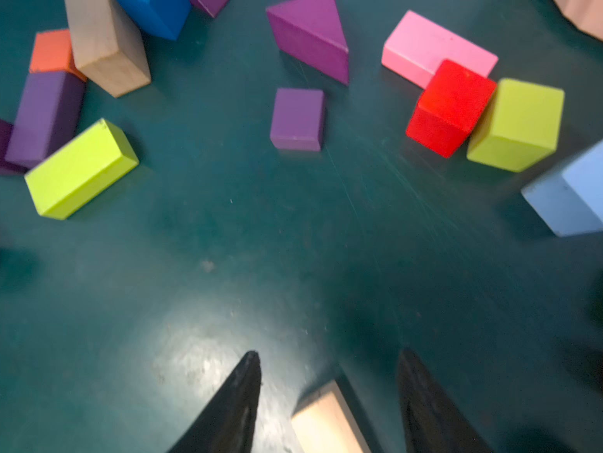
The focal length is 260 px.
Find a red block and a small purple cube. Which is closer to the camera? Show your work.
Red block: pixel (456, 96), depth ≈ 13.4 cm
Small purple cube: pixel (298, 104), depth ≈ 15.8 cm
Compare the depths: 13.4 < 15.8
Answer: red block
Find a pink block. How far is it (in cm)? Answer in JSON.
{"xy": [420, 44], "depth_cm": 15.8}
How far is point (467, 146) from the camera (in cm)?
15.9
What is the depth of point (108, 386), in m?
0.15
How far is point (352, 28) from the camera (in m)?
0.18
